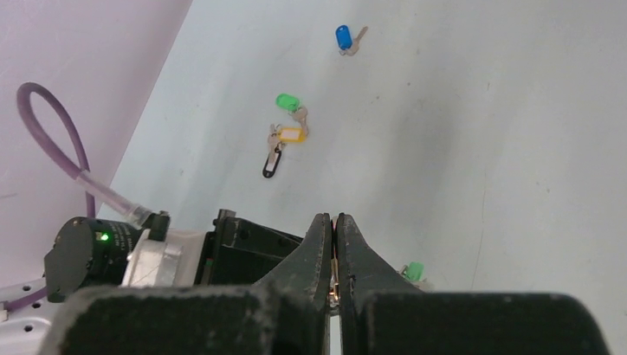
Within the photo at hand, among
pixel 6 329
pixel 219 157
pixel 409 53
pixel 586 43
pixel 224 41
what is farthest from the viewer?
pixel 224 41

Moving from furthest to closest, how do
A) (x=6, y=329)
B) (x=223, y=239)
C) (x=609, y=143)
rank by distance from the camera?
(x=609, y=143)
(x=6, y=329)
(x=223, y=239)

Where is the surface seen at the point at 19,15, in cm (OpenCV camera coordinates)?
(-47.3, -26.2, 62.8)

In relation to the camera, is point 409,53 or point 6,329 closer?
point 6,329

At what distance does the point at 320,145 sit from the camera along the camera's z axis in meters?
0.549

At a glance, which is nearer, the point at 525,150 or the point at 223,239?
the point at 223,239

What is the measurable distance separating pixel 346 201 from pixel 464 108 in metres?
0.195

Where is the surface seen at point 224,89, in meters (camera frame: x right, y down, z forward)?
(-0.157, -0.157, 0.675)

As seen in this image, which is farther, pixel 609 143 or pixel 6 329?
pixel 609 143

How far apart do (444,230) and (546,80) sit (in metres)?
0.219

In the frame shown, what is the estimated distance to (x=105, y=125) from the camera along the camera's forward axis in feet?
2.560

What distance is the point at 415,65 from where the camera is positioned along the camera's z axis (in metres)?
0.515

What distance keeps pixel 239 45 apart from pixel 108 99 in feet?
0.989

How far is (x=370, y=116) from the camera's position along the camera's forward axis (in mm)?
525

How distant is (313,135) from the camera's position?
22.07 inches

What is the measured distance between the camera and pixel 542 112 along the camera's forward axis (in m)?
0.420

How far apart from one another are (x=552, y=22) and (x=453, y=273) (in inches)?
13.21

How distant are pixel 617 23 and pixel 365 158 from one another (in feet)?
1.107

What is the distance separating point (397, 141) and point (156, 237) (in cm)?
34.9

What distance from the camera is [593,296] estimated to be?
351 mm

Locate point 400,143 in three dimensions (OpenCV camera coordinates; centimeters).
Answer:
(11.7, -4.6, 49.3)

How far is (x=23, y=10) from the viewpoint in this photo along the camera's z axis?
0.631 metres

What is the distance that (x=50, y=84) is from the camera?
26.98 inches
